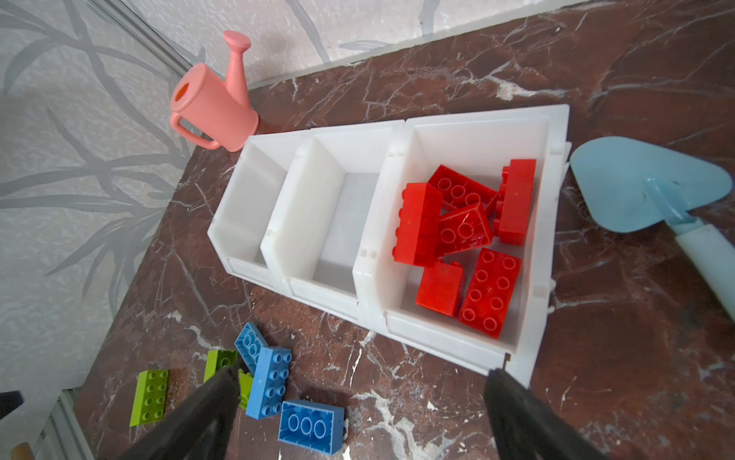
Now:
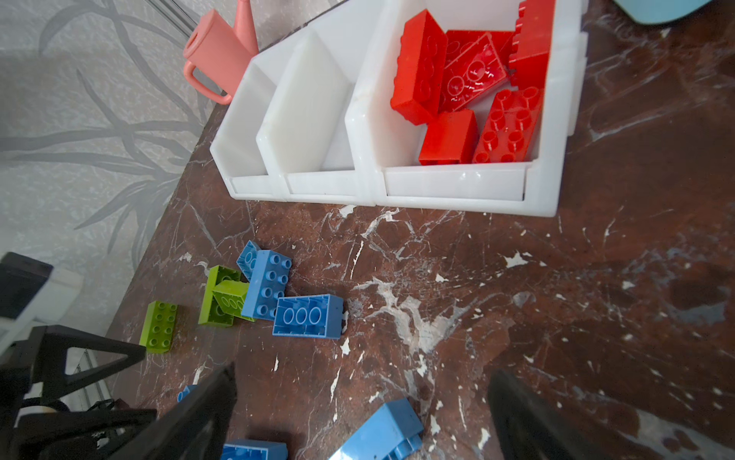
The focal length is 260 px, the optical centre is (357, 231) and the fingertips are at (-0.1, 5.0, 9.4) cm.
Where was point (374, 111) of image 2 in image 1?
[379, 268]
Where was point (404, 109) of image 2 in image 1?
[405, 262]
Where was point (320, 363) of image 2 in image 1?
out of view
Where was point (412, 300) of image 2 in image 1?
[407, 422]
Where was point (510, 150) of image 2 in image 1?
[492, 315]
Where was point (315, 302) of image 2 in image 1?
[319, 413]
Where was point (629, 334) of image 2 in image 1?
out of view
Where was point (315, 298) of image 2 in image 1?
[319, 410]
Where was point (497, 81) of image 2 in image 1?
[483, 244]
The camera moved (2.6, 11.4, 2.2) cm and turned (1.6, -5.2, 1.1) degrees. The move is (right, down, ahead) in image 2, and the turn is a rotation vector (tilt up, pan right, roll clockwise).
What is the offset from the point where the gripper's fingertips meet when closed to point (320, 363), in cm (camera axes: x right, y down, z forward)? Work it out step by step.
Same point in image 1: out of view, so can't triangulate
Depth by eye ≈ 22.5 cm
Right of the camera ≈ -3.2 cm
Down from the camera ≈ 10.7 cm
Offset = (right, down, depth) - fingertips = (-3.2, 10.7, 22.5) - (-0.1, 5.0, 9.4) = (-3.1, 5.7, 13.1) cm
Would the fingertips close on that exact spot? no
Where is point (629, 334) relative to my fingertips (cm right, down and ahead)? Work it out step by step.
Same point in image 1: out of view, so can't triangulate
Depth by eye ≈ 12.9 cm
Right of the camera ≈ 13.6 cm
Down from the camera ≈ 4.8 cm
Offset = (right, down, depth) - fingertips = (13.6, 4.8, 12.9) - (-0.1, 5.0, 9.4) = (13.7, -0.2, 3.5) cm
Would the fingertips close on that exact spot? no
